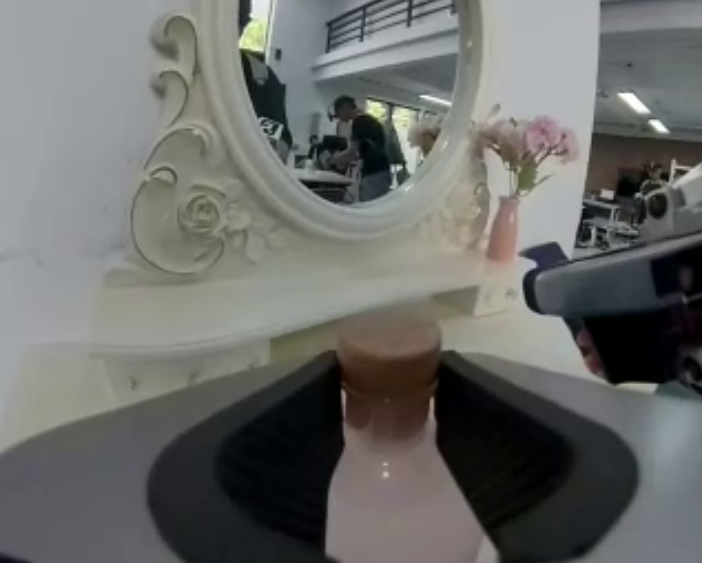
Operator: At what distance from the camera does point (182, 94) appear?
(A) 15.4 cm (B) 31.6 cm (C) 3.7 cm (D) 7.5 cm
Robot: B
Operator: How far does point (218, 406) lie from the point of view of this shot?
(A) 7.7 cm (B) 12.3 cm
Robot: A
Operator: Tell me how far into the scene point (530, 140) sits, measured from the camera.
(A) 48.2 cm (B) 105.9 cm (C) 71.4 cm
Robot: A
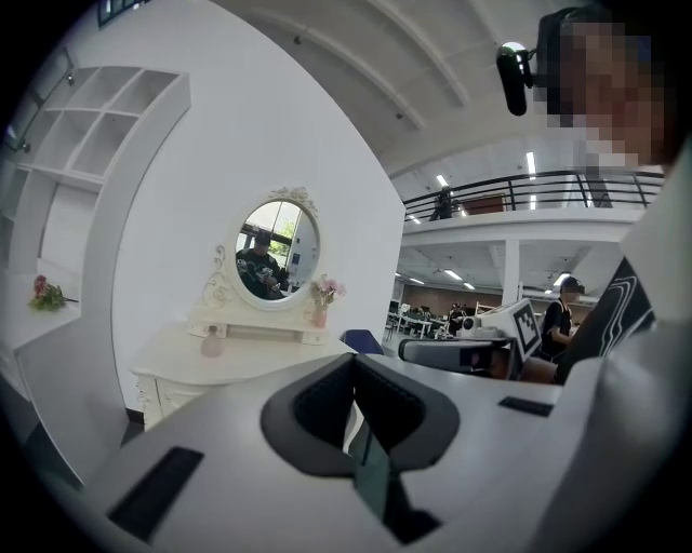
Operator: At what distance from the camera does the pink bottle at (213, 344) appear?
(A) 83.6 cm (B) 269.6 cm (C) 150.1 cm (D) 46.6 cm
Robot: D
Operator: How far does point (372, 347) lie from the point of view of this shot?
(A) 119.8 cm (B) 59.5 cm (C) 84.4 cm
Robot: A
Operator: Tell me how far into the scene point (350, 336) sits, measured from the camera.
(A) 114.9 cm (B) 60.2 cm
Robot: A
